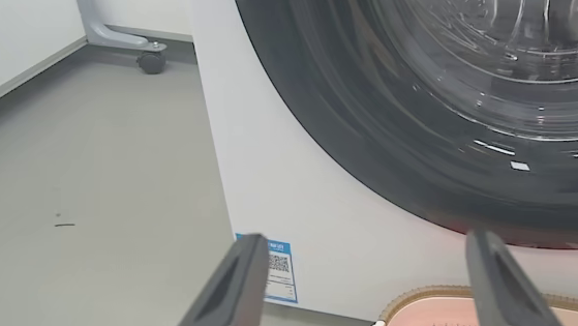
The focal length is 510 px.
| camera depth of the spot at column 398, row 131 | 0.394 meters. |
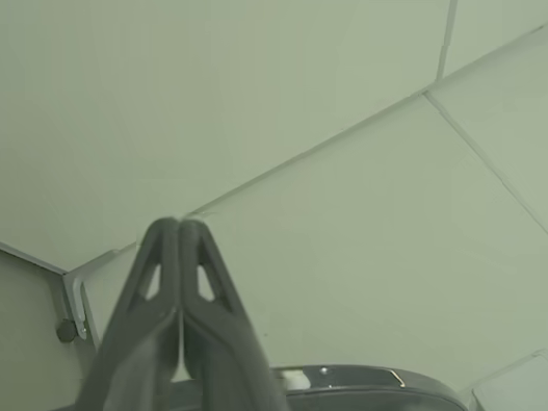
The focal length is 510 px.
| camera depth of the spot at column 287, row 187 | 1.128 meters. |
